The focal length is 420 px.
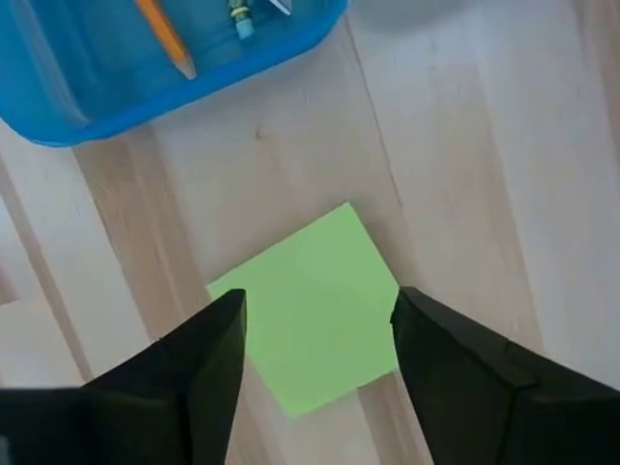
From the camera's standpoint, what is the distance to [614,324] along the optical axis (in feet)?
0.636

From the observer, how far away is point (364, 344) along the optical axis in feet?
0.626

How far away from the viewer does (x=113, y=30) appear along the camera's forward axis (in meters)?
0.172

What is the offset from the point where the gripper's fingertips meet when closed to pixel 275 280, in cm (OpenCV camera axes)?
(-1.9, 0.2, 7.8)

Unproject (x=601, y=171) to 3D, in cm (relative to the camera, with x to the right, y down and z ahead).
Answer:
(11.9, -2.5, 18.1)

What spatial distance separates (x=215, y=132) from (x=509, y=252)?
0.138 metres

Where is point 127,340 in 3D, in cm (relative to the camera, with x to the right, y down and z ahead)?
(-9.1, 5.4, 20.2)

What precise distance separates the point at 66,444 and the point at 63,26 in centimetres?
19.4

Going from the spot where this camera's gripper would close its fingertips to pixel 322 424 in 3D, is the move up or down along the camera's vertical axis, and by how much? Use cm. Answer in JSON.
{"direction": "down", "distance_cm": 7.6}

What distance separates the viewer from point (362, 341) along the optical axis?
191 mm

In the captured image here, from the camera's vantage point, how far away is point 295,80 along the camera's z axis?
176 millimetres

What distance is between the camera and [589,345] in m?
0.196

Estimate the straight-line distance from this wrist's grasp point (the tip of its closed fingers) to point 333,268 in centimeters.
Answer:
7.5

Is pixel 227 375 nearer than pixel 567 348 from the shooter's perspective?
Yes

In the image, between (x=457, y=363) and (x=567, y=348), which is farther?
(x=567, y=348)

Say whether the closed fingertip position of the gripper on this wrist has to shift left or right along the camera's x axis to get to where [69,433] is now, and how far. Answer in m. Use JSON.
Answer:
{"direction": "left", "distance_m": 0.023}

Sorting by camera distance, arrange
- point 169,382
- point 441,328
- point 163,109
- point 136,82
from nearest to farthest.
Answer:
point 169,382 → point 441,328 → point 163,109 → point 136,82

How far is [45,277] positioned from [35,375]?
0.056m

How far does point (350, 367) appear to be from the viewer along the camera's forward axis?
19.4 centimetres

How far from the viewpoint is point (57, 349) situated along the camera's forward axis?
204 mm

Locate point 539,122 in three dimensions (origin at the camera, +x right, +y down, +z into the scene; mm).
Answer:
(93, -45, 177)

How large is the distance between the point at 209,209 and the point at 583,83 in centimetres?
16.2

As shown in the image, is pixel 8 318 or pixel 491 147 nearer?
pixel 491 147

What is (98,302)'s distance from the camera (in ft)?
0.652

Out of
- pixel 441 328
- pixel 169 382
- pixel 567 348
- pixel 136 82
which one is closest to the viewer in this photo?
pixel 169 382

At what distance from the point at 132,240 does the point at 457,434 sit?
162mm

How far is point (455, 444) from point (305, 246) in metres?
0.115
